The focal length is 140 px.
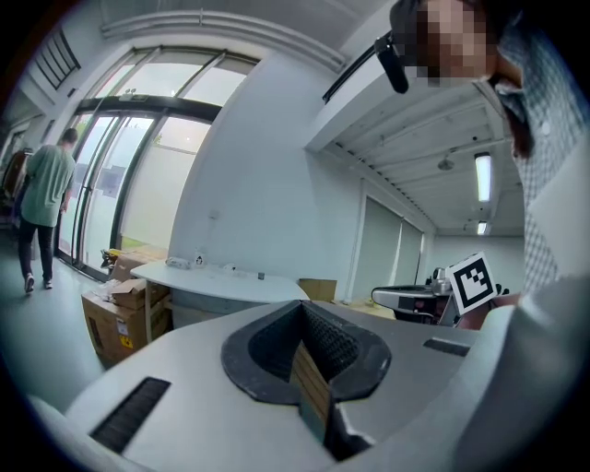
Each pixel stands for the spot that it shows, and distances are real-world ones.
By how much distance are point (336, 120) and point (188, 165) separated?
70.99 inches

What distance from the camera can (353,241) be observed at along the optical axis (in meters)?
2.05

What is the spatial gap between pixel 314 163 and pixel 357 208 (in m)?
0.96

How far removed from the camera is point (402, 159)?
5.540 ft

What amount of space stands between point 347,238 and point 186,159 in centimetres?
245.8

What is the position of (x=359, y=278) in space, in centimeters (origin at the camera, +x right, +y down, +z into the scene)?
(108.2, 79.1, 229.3)

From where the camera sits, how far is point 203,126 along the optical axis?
1.44 meters

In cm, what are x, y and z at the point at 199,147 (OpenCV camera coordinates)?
(-104.7, -92.1, 115.4)

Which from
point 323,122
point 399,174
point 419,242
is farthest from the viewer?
point 419,242

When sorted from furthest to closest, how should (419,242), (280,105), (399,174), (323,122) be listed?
(419,242) → (399,174) → (280,105) → (323,122)

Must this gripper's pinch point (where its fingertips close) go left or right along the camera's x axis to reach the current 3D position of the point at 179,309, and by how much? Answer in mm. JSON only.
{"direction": "left", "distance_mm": 936}

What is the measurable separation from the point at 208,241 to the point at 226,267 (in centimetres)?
44.4

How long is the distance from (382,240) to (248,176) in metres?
2.71

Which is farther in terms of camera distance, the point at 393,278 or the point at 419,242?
the point at 419,242

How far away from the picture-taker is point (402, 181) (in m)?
2.21

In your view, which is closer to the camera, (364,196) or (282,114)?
(282,114)

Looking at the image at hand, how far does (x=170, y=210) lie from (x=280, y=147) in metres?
1.55

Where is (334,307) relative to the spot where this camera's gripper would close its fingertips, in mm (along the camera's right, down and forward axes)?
(19, 2, -14)

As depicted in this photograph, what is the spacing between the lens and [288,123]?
5.209 ft

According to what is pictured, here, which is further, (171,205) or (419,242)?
(419,242)

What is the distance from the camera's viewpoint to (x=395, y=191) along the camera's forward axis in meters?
2.48

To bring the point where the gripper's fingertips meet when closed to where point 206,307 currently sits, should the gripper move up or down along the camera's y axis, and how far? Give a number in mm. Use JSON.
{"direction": "down", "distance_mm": 544}

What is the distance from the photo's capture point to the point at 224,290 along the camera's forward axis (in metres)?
0.73

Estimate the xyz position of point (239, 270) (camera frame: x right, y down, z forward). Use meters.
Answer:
(-0.611, 0.376, 1.355)

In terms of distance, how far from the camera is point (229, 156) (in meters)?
1.31

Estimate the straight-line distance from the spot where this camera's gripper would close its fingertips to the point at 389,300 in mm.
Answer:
172

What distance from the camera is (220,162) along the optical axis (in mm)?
1275
